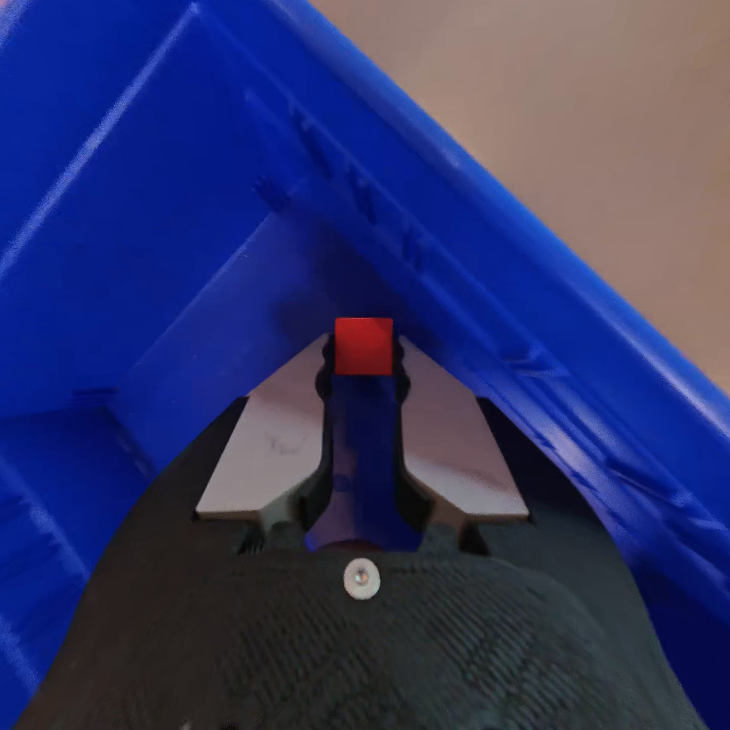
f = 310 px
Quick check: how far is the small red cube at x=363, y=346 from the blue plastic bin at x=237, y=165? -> about 3.8 in
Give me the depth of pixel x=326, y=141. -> about 3.4 in
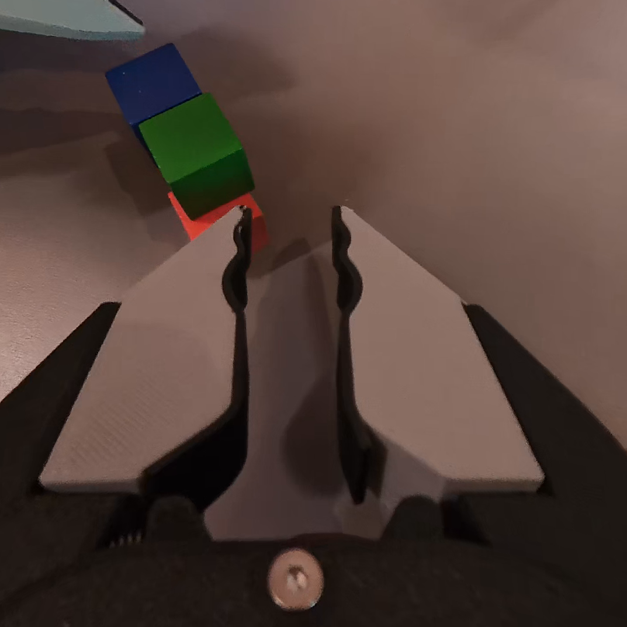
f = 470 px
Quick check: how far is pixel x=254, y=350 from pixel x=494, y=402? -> about 4.1 in
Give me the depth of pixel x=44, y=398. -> about 2.9 in
